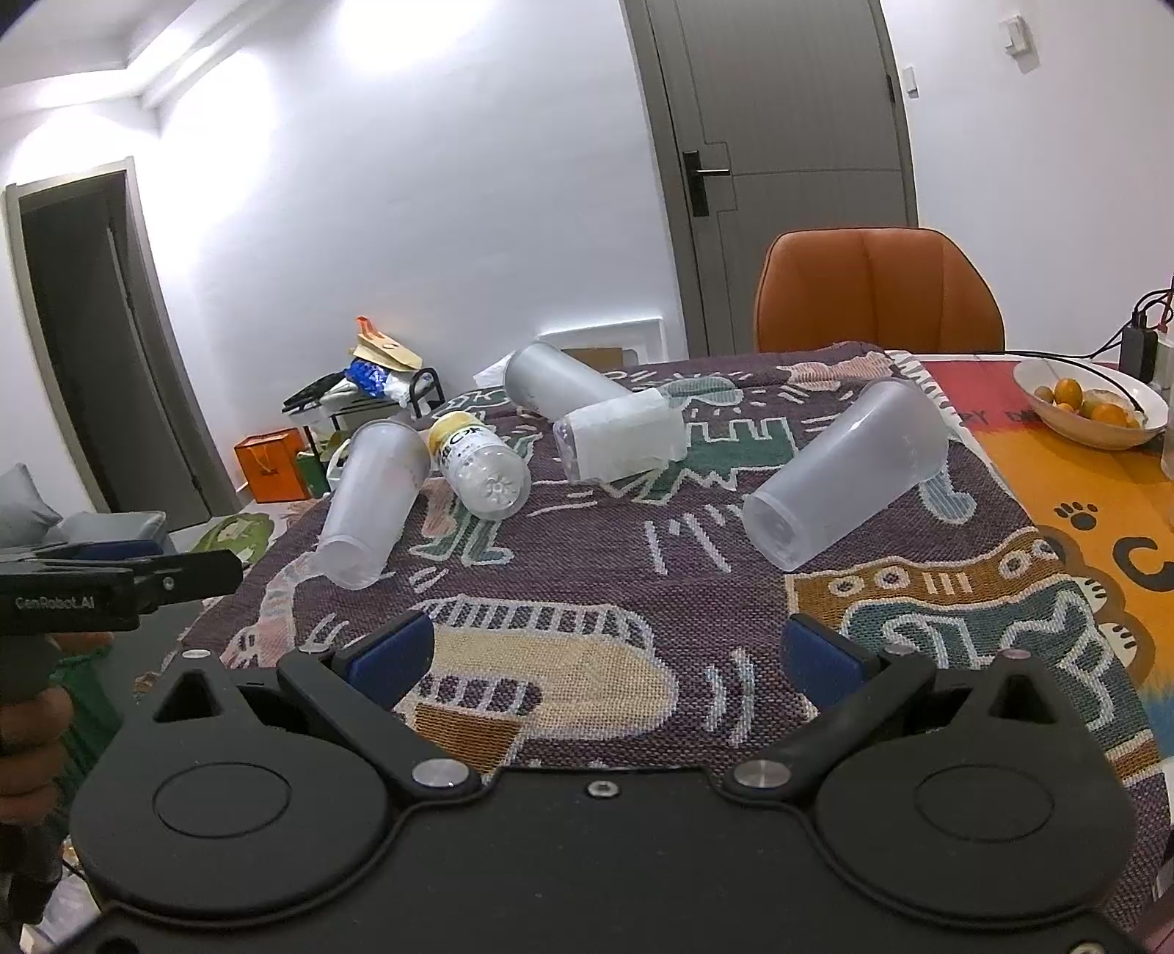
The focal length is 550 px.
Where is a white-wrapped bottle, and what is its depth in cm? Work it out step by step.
Location: (483, 468)
Opposite edges: (453, 489), (502, 440)
Apparent size = √((502 - 453)² + (489 - 440)²) = 69 px
True size ≈ 5.8 cm
Depth = focal length · true size / apparent size = 550 · 5.8 / 69 = 46.2 cm
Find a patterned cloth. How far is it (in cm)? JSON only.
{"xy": [609, 624], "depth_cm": 32.5}
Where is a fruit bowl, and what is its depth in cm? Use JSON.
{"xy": [1037, 372], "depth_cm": 46.7}
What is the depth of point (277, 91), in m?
1.566
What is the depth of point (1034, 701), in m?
0.062
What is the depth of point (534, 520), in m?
0.448
